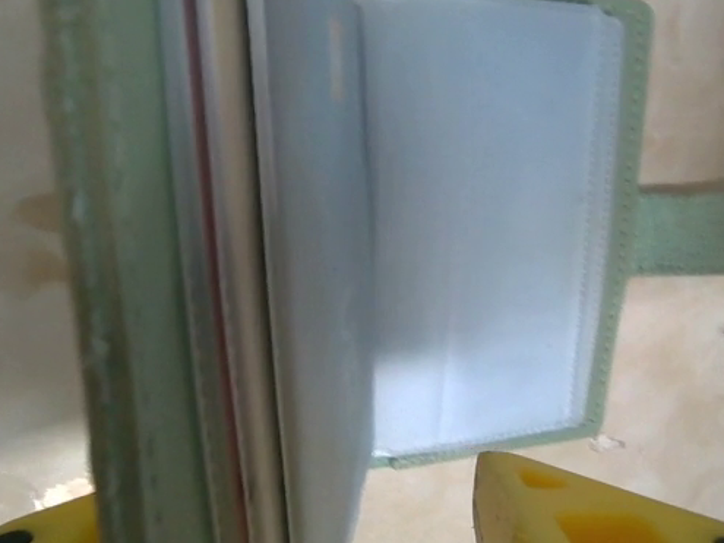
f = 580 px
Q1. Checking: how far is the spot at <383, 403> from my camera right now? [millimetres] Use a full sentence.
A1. From where the picture was taken, the spot at <383, 403> is about 128 mm away.

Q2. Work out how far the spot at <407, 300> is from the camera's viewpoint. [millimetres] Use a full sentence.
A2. The spot at <407, 300> lies at roughly 124 mm from the camera.

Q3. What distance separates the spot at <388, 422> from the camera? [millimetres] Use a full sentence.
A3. The z-distance from the camera to the spot at <388, 422> is 129 mm.

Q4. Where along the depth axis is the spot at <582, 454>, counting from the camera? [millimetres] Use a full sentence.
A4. The camera's distance to the spot at <582, 454> comes out to 153 mm.

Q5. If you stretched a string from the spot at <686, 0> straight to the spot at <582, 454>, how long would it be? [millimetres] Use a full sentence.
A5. The spot at <582, 454> lies at a distance from the spot at <686, 0> of about 116 mm.

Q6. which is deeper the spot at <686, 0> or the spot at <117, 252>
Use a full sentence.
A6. For the spot at <686, 0> versus the spot at <117, 252>, the deeper object is the spot at <686, 0>.

